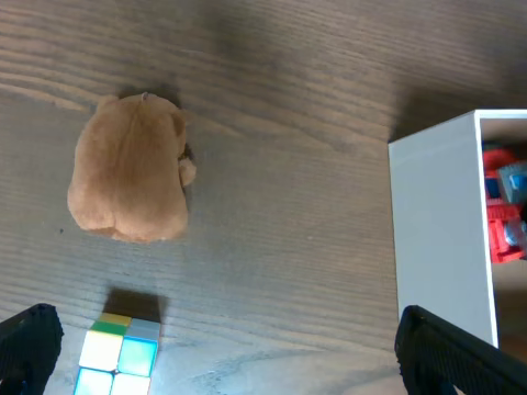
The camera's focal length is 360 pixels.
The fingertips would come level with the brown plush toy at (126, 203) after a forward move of 132 mm.
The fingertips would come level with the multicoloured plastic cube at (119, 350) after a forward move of 108 mm.
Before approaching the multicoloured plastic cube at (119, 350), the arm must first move 74 mm left and 135 mm down.
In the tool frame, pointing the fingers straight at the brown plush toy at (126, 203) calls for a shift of 62 mm left and 31 mm down.
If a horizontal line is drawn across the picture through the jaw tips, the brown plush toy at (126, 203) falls above it.
